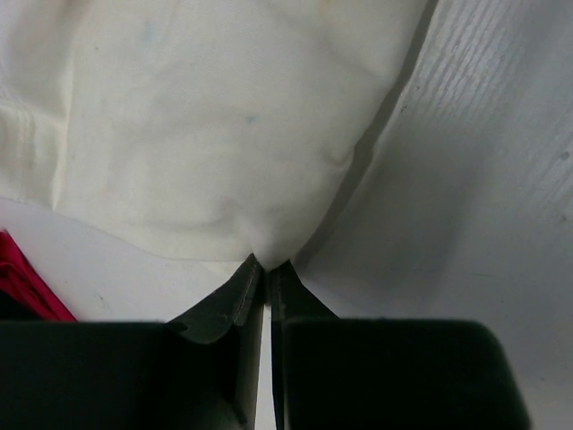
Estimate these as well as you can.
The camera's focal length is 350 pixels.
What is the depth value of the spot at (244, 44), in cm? Roughly 10.8 cm.
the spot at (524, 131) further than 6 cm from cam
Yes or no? Yes.
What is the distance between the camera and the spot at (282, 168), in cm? Roughly 11.7 cm.
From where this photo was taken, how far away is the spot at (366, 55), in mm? Roughly 96 mm.
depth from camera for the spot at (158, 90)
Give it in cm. Roughly 13.2 cm.
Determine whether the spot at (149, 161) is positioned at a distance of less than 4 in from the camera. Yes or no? No.
